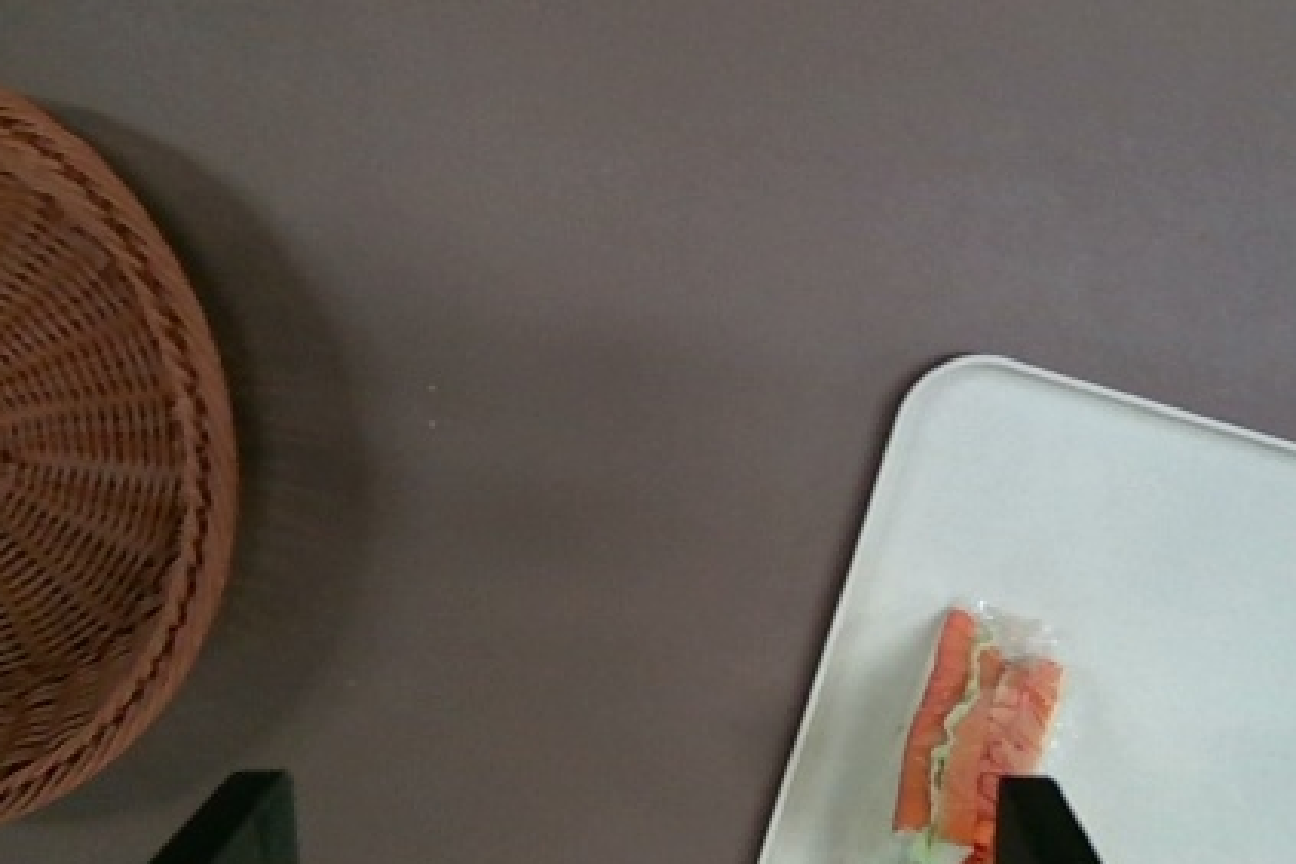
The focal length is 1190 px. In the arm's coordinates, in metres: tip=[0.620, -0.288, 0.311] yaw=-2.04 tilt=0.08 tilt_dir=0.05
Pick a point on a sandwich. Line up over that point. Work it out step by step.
Sandwich: pixel (966, 776)
Where the gripper would land: (739, 464)
Gap right in the image ≈ 0.078 m
Gap up in the image ≈ -0.095 m
Image right, in the arm's axes = (cos(yaw), sin(yaw)) = (cos(-2.04), sin(-2.04)) = (-0.452, -0.892)
Image up, in the arm's axes = (-sin(yaw), cos(yaw)) = (0.892, -0.452)
Move = gap right * image right + gap up * image up = 0.078 * (-0.452, -0.892) + (-0.095) * (0.892, -0.452) = (-0.120, -0.027) m
New position = tip + move = (0.620, -0.288) + (-0.120, -0.027) = (0.500, -0.315) m
Length of the move = sqrt((-0.120)^2 + (-0.027)^2) = 0.123 m
Lined up already (within 0.02 m)? 0.123 >= 0.02, so no
